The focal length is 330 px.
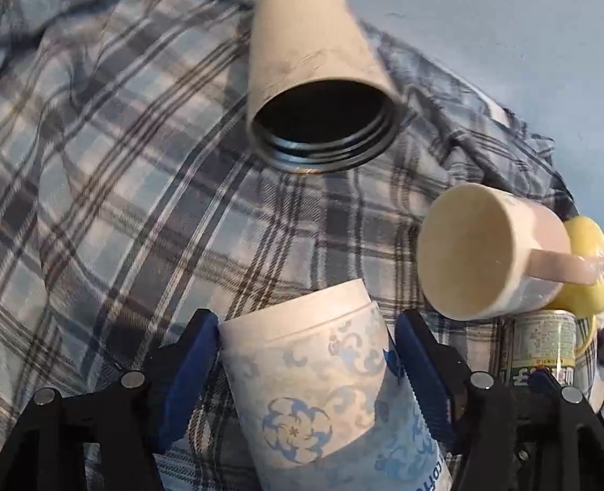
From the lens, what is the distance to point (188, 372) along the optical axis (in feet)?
0.275

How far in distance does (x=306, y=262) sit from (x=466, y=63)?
0.336 m

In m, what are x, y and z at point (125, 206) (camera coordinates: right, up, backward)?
(-0.091, 0.019, -0.151)

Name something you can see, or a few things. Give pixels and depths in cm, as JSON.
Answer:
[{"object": "metal tumbler", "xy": [313, 81], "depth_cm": 12.6}, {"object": "plaid cloth", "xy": [56, 188], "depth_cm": 12.4}, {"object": "pink mug", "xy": [490, 253], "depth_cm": 15.5}]

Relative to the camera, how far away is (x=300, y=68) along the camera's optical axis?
12.9 cm

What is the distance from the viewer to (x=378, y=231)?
206 mm

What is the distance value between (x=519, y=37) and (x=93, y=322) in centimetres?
46.1

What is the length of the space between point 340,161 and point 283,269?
0.078 m

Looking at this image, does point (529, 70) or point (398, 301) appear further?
point (529, 70)

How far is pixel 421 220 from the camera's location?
0.727 feet

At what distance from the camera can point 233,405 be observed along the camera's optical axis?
0.468 ft

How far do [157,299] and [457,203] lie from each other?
17.3 centimetres

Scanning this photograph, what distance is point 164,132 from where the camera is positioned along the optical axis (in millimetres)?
172

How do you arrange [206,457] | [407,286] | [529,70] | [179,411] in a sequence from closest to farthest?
[179,411] < [206,457] < [407,286] < [529,70]

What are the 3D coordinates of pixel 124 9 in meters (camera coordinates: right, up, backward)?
(-0.132, 0.170, -0.168)

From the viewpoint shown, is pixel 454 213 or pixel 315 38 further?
pixel 454 213

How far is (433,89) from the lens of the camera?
28.8 cm

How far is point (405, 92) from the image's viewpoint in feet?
0.877
